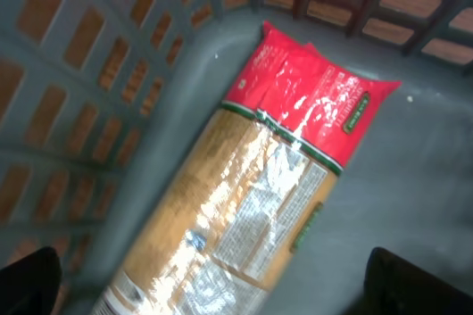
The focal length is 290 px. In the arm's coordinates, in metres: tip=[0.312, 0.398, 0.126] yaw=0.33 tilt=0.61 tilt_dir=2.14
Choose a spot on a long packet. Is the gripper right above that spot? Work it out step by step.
Long packet: at (210, 255)
Spot straight below the gripper: (227, 237)
Offset right in the image ≈ -0.010 m
Offset up in the image ≈ -0.010 m
Image right, in the arm's axes = (cos(yaw), sin(yaw)) = (cos(0.33), sin(0.33)) = (0.946, 0.324)
Image up, in the arm's axes = (-sin(yaw), cos(yaw)) = (-0.324, 0.946)
Move = offset right · image right + offset up · image up = -0.010 · (0.946, 0.324) + (-0.010) · (-0.324, 0.946) = (-0.006, -0.013) m
Goal = tip + move = (0.312, 0.398) + (-0.006, -0.013) = (0.306, 0.385) m
Length of the move = √((-0.006)² + (-0.013)²) = 0.014 m
Lined up (within 0.02 m)? 0.014 < 0.02, so yes
